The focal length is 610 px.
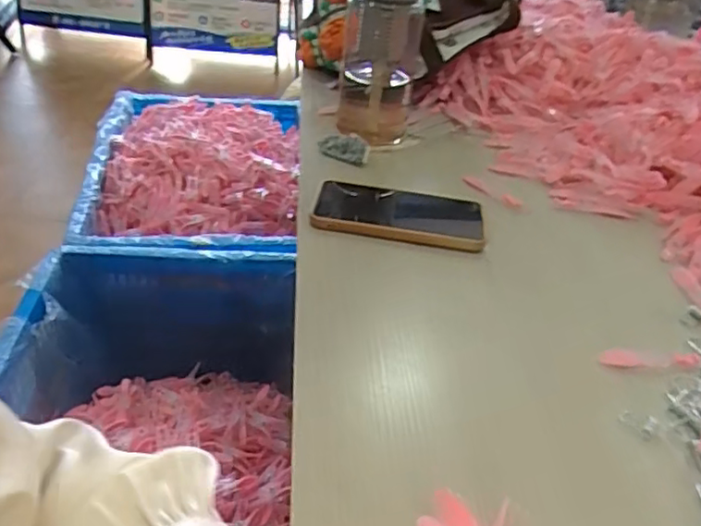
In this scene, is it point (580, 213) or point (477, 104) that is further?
point (477, 104)

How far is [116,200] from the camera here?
1.173m

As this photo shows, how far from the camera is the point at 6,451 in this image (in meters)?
0.269

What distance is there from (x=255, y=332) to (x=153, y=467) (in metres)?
0.835

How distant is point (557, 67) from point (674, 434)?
55.6 cm

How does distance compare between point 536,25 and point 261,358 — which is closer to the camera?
point 536,25

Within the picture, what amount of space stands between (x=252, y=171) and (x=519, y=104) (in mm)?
626

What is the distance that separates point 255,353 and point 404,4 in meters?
0.713

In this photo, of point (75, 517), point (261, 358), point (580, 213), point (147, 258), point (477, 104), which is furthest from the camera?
point (261, 358)

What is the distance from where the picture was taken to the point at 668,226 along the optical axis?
59.4cm

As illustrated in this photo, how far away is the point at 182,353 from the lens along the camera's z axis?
112.7 centimetres

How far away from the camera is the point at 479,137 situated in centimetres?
73.1

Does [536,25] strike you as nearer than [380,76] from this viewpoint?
No

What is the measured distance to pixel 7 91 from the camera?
2404 mm

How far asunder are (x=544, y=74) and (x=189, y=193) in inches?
26.38

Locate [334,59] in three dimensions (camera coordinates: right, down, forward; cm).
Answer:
(-2.1, -26.8, 80.7)

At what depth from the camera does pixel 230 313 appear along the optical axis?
3.581ft

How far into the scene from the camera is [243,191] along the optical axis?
1.203 meters

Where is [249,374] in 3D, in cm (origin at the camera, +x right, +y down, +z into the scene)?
(-18.7, 20.7, 114.7)

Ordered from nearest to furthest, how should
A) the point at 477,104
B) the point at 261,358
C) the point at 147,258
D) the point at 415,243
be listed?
the point at 415,243 < the point at 477,104 < the point at 147,258 < the point at 261,358

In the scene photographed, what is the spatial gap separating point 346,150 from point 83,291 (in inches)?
24.76

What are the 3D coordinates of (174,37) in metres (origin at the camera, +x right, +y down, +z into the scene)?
(-0.743, -0.953, 2.605)

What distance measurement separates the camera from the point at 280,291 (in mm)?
1062
